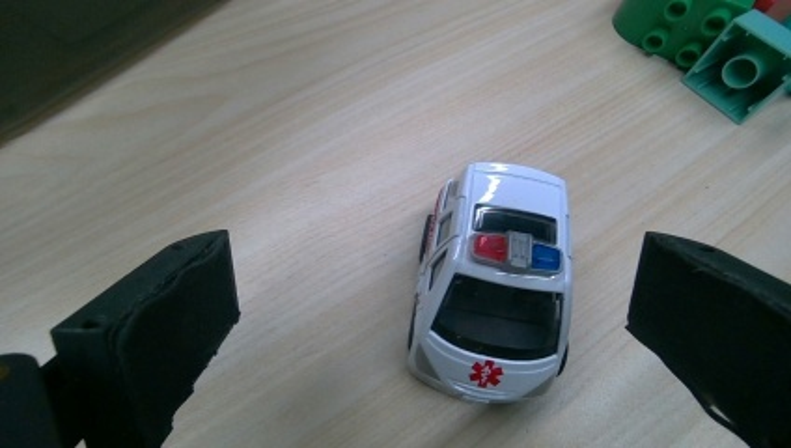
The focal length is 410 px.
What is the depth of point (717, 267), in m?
0.068
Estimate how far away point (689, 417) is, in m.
0.118
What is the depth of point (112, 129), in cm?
16.1
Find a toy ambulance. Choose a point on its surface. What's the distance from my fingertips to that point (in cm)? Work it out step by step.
Where the fingertips would meet: pixel (430, 251), depth ≈ 11.4 cm
Toy ambulance: pixel (493, 295), depth ≈ 10.5 cm
Ahead = object depth - fingertip depth = 10.5 - 11.4 = -0.9 cm
Right of the fingertips ≈ 1.6 cm
Down from the fingertips ≈ 1.1 cm
Total distance = sqrt(ahead^2 + right^2 + down^2) = sqrt((-0.9)^2 + 1.6^2 + 1.1^2) = 2.1 cm
